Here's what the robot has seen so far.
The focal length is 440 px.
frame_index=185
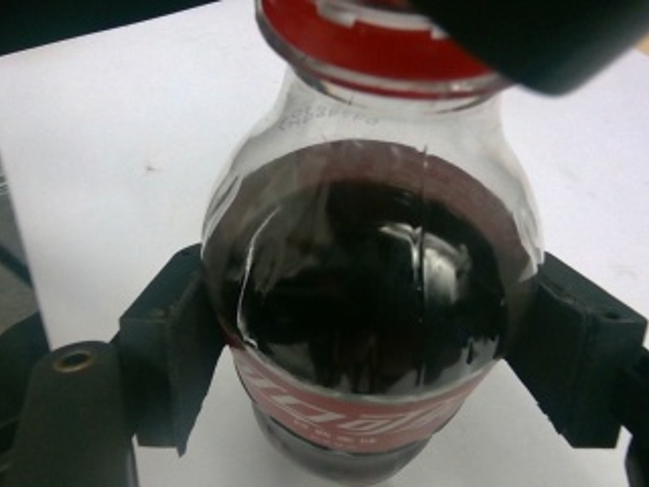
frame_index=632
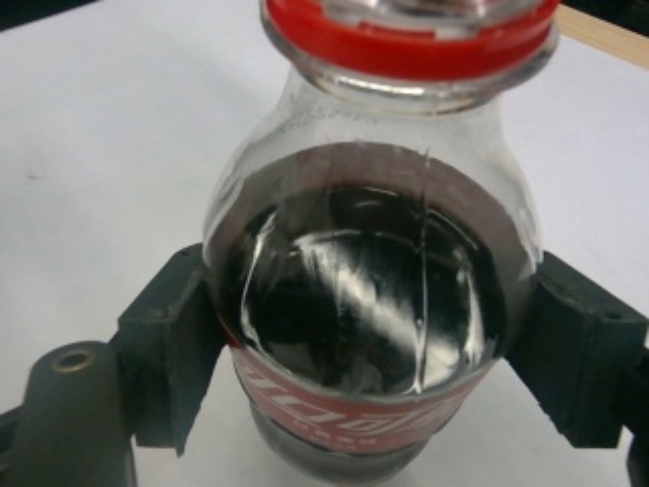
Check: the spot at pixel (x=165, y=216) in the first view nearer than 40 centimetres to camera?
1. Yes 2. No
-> 1
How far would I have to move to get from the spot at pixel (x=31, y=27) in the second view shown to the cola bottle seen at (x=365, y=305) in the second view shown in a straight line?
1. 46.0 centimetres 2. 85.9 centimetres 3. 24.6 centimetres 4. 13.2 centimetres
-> 1
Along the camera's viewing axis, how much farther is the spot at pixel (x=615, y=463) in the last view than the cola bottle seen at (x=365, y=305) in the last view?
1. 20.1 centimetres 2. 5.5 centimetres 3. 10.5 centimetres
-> 3
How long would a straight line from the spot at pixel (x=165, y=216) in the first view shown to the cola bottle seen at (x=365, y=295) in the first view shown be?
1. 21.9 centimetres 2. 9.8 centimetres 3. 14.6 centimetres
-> 1
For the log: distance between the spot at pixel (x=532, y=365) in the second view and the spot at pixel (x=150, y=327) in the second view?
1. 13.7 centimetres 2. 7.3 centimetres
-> 2
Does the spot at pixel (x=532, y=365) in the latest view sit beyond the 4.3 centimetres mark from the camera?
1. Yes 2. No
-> 1
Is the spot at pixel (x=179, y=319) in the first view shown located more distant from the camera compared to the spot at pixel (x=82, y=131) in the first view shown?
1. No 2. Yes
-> 1
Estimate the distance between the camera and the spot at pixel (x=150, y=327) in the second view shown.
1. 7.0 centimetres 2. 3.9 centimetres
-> 1
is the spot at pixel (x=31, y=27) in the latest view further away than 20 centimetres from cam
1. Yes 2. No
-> 1
